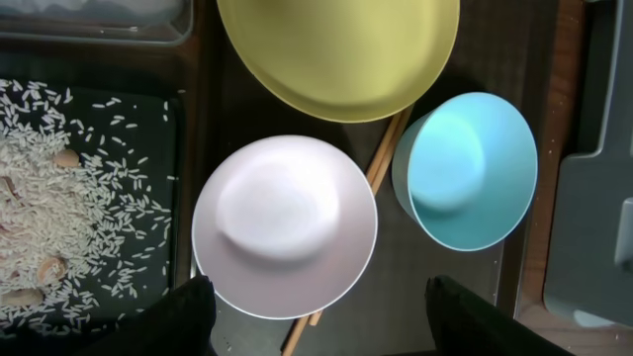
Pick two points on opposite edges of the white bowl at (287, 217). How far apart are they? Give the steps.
Real span ≈ 11.9 cm
Edges: (285, 135), (285, 317)
Span in pixels = 317 - 135 = 182 px
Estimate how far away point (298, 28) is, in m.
0.239
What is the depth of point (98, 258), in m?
0.217
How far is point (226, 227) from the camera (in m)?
0.236
